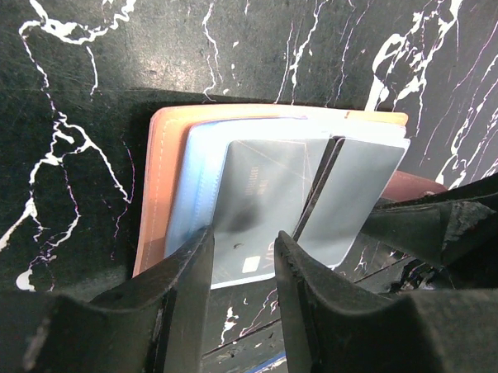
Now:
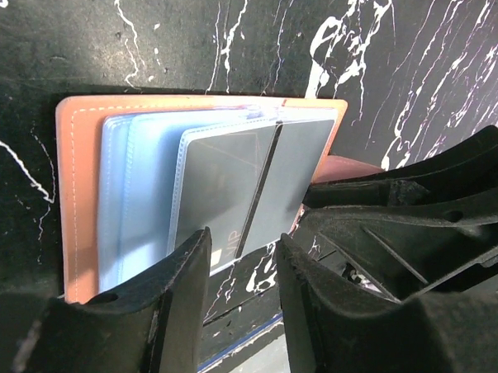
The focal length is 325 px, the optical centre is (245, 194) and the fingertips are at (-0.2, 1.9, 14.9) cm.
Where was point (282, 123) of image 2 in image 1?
[343, 138]
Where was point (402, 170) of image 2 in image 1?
[463, 189]
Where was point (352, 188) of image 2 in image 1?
[409, 212]
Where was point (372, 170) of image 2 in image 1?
[430, 186]
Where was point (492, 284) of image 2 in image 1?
out of view
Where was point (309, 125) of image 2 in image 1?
[376, 146]
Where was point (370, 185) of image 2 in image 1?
[430, 208]
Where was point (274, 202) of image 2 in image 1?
[328, 219]
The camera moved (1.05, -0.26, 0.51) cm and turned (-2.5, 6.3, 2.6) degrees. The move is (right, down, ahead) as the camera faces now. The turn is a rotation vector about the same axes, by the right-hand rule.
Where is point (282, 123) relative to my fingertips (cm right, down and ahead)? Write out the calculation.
Same point in image 1: (343, 138)
Lens distortion: small
With the camera's turn undone = (343, 138) rotated by (2.5, -6.3, -2.6) degrees = (303, 121)
Disparity in x = 303 − 282 = 21 px
Pixels from centre = 303 − 245 = 58 px
Depth = (focal length × move right − pixels from centre × move ahead) ÷ disparity = (325 × 1.05 − 58 × 0.51) ÷ 21 = (341.25 − 29.58) ÷ 21 = 311.67 ÷ 21 = 14.8 cm
Right of the camera = (x − centre x) × depth ÷ focal length = (282 − 245) × 14.8 ÷ 325 = 1.7 cm
Down from the camera = (y − centre y) × depth ÷ focal length = (123 − 194) × 14.8 ÷ 325 = -3.2 cm
From the fingertips = (right, down, depth) − fingertips = (1.7, -3.2, 14.8) − (-0.2, 1.9, 14.9) = (1.9, -5.1, -0.1) cm
Would the fingertips close on that exact spot? no
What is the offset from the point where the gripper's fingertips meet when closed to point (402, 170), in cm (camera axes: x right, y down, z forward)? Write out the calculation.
Same point in image 1: (463, 189)
Lens distortion: small, but the shift is too small to rely on once the turn is undone
Depth ≈ 20.7 cm
Right of the camera = (x − centre x) × depth ÷ focal length = (402 − 245) × 20.7 ÷ 325 = 10.0 cm
Down from the camera = (y − centre y) × depth ÷ focal length = (170 − 194) × 20.7 ÷ 325 = -1.5 cm
From the fingertips = (right, down, depth) − fingertips = (10.0, -1.5, 20.7) − (-0.2, 1.9, 14.9) = (10.2, -3.4, 5.8) cm
Would the fingertips close on that exact spot? no
